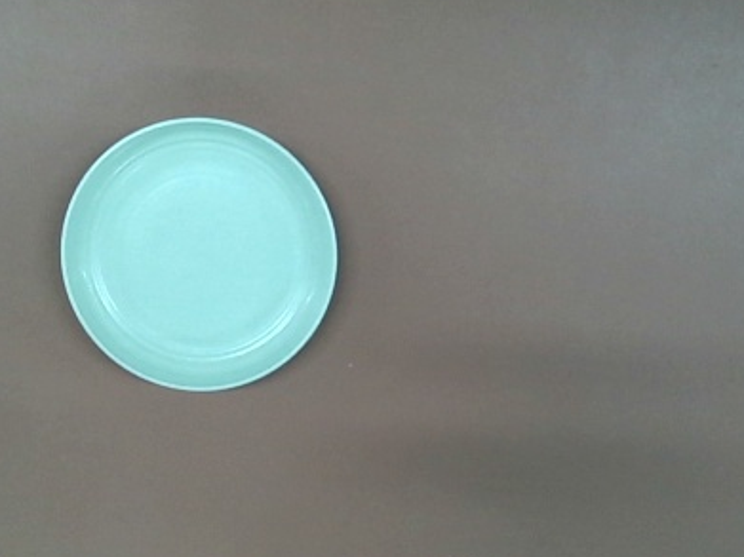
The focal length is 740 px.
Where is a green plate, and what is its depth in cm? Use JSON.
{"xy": [196, 255], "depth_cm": 55.0}
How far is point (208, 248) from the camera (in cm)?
54.9
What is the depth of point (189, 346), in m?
0.564
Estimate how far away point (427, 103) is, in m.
0.534
